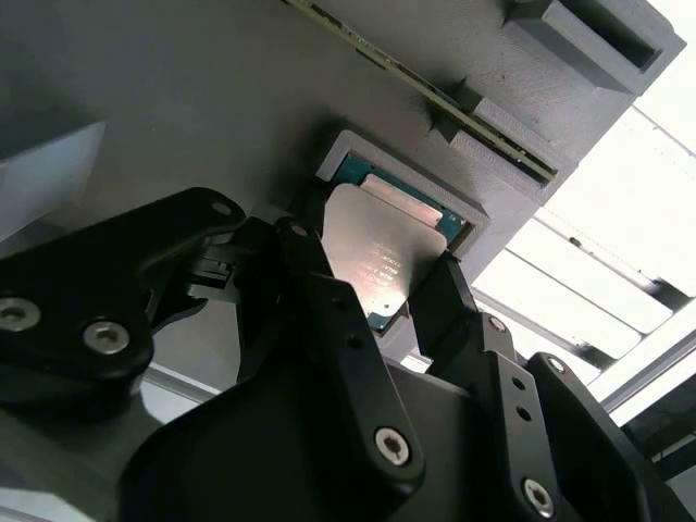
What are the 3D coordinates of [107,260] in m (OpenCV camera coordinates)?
(-0.042, 0.000, 0.075)

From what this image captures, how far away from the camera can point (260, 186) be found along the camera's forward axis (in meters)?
0.149

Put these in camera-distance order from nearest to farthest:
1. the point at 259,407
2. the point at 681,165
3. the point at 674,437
1. the point at 259,407
2. the point at 681,165
3. the point at 674,437

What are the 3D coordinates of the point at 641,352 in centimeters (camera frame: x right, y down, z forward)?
(13.3, 4.2, 19.2)

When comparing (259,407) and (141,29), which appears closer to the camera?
(259,407)

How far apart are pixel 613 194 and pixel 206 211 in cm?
14.3

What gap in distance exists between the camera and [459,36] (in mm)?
126

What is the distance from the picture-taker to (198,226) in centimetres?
9.5

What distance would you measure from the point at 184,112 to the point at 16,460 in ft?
0.365

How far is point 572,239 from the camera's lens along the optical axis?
0.544 ft

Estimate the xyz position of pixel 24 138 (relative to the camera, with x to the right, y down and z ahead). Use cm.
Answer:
(-8.8, -3.3, 11.7)

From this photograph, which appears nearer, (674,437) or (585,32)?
(585,32)

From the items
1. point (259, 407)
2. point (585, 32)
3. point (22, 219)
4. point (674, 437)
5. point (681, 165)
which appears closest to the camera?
point (259, 407)

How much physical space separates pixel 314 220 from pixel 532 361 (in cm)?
6.9

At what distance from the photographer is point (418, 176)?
0.444ft

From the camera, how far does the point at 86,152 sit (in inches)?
5.55

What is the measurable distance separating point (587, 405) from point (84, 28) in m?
0.170

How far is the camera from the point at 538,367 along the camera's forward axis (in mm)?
108

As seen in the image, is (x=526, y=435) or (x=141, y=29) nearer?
(x=526, y=435)

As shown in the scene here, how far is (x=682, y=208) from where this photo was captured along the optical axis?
0.521ft

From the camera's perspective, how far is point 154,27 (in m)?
0.126

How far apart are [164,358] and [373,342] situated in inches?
5.50

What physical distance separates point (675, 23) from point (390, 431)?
0.149 meters
